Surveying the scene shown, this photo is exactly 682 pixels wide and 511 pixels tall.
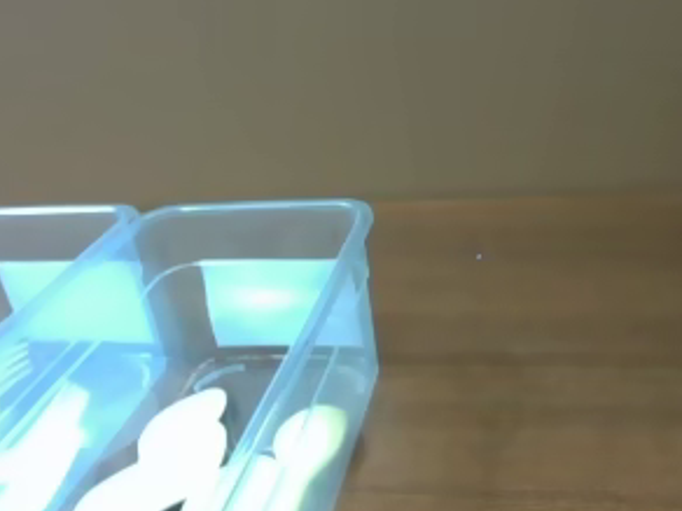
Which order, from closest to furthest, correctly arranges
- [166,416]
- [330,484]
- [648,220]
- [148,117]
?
[330,484] → [166,416] → [648,220] → [148,117]

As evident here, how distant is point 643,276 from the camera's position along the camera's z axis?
0.47 m

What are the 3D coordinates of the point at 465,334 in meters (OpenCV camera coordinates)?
(0.076, 0.048, 0.450)

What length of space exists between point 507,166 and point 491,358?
0.23 metres

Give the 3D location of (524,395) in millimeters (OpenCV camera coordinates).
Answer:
(97, 74, 389)

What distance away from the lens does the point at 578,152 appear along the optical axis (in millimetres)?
585

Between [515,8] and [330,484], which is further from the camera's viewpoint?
[515,8]

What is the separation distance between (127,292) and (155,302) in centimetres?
1.7

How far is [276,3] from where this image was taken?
1.940 ft

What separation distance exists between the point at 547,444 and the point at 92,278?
255 mm

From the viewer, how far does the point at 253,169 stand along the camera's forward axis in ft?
2.19

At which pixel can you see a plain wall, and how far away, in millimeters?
[664, 29], 523 millimeters

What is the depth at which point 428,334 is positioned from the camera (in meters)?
0.46

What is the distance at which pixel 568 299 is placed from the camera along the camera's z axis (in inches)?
18.16

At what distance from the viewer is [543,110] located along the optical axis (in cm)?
57.7

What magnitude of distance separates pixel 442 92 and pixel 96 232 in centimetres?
27.8

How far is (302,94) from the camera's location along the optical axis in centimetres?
62.3

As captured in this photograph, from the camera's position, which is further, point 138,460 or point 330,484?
point 138,460
